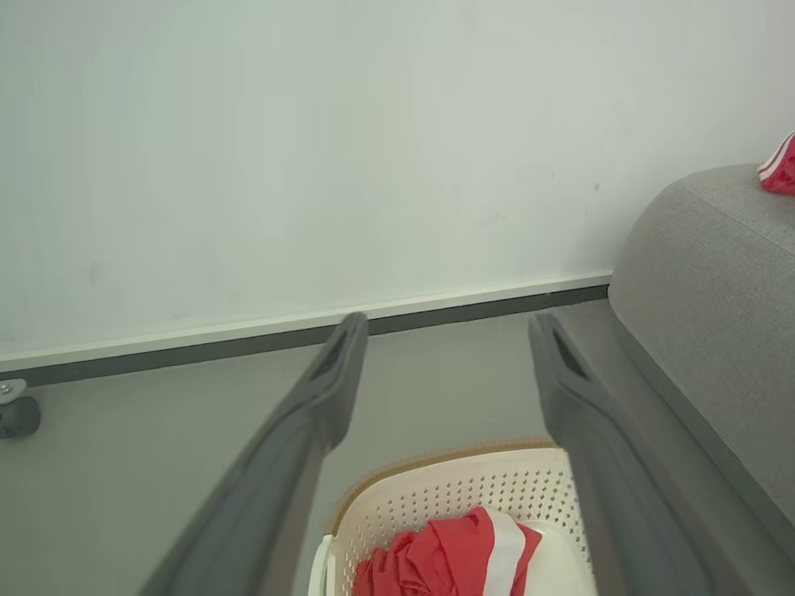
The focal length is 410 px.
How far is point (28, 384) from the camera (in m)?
0.608
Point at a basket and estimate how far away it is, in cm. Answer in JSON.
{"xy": [509, 477], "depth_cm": 45.8}
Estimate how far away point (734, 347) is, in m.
0.459
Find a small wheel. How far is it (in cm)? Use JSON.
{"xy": [13, 420], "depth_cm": 52.6}
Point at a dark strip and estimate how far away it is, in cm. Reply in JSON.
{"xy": [154, 359], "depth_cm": 65.1}
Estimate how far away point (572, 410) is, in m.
0.086
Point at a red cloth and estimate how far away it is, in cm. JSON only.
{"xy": [434, 561], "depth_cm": 41.9}
